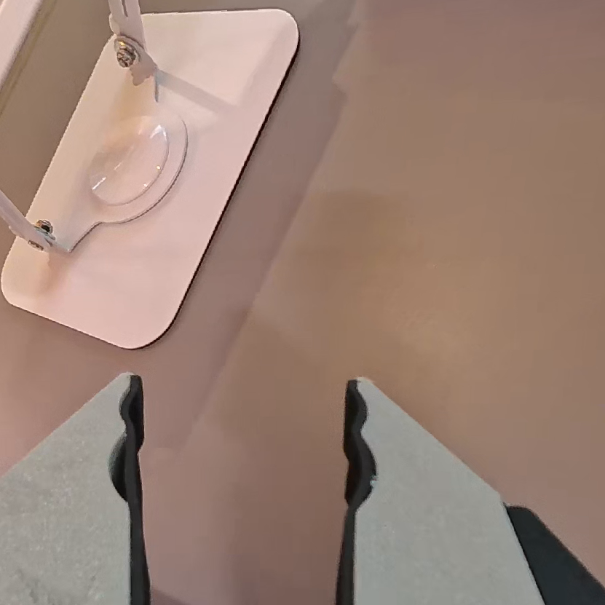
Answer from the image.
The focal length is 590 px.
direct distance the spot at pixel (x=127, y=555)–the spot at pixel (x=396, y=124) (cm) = 29.9
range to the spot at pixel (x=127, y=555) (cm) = 7.5
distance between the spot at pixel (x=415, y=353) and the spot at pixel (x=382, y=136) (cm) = 12.3
